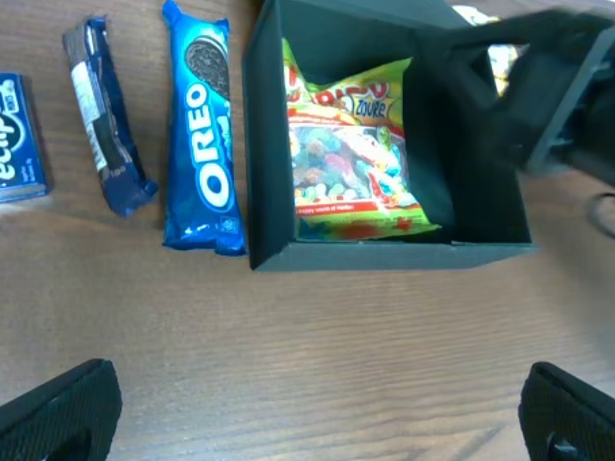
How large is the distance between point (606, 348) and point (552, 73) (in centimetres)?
38.5

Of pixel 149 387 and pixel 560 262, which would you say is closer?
pixel 149 387

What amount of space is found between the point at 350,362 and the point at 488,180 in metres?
0.193

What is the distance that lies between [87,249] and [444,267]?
27.5 cm

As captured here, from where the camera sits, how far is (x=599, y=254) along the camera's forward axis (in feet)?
1.561

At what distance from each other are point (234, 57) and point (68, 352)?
0.839ft

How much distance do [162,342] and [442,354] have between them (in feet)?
0.729

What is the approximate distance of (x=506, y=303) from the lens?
40.5cm

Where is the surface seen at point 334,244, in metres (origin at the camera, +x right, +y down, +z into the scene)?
(0.016, 0.008, 0.255)

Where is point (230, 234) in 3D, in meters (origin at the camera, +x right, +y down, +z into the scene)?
(-0.051, 0.003, 0.294)

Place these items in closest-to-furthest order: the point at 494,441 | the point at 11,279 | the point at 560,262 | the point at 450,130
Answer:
the point at 11,279
the point at 494,441
the point at 450,130
the point at 560,262

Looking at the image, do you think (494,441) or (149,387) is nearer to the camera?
(149,387)

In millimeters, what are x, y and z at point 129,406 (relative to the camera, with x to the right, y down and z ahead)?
(-109, 107, 269)

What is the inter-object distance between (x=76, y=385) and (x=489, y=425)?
1.201 feet

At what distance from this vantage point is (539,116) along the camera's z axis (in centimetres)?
17.4

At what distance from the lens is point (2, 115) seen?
0.266m

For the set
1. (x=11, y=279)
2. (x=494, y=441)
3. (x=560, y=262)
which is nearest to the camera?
(x=11, y=279)

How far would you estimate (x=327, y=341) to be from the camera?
329 mm

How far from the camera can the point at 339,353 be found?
0.329m

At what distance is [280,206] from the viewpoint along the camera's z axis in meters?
0.276

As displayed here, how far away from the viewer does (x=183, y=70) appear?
30.3 centimetres

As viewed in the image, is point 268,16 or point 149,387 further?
point 268,16

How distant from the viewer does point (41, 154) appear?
29.0cm
